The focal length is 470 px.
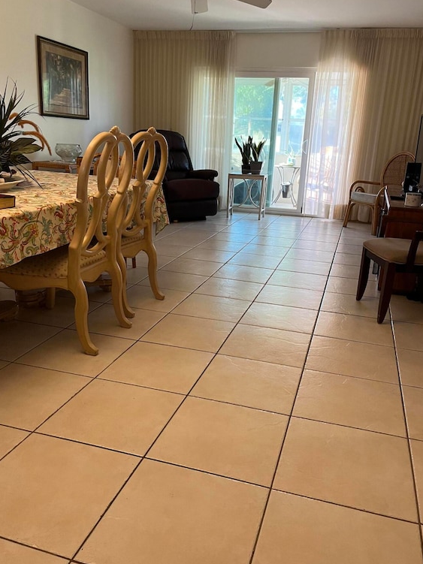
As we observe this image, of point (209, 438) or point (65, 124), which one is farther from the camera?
point (65, 124)

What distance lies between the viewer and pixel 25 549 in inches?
47.4

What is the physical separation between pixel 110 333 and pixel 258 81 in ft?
17.3

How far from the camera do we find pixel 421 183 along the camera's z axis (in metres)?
4.62

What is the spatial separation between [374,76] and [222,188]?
247cm

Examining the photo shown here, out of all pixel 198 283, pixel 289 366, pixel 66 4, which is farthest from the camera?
pixel 66 4

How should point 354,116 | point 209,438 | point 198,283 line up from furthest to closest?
point 354,116, point 198,283, point 209,438

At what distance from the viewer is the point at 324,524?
1.31 meters

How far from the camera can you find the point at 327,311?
2.95 metres

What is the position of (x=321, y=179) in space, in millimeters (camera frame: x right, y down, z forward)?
(1514, -1421, 6526)

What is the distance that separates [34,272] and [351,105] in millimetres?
5333

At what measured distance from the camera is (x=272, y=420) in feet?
5.85

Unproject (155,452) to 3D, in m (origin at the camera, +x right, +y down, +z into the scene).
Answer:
(-0.18, 0.56, 1.58)

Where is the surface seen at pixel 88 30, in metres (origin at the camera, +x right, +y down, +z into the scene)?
(-1.46, -2.99, 5.57)

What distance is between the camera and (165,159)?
9.06ft

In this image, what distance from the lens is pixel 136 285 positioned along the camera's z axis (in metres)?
3.33

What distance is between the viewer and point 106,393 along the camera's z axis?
191 cm

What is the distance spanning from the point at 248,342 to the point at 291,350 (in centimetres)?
22

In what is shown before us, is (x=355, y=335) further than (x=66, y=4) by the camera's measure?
No

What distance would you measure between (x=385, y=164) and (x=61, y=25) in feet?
13.9

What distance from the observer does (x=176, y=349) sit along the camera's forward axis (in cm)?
233

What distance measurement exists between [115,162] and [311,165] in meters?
4.89

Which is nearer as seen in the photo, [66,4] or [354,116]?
[66,4]
